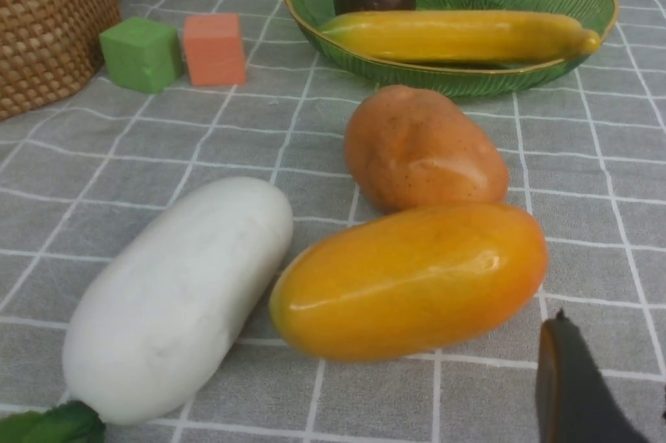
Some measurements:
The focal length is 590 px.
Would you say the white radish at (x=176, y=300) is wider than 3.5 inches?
No.
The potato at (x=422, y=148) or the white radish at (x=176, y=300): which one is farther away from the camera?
potato
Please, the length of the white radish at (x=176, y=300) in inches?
4.5
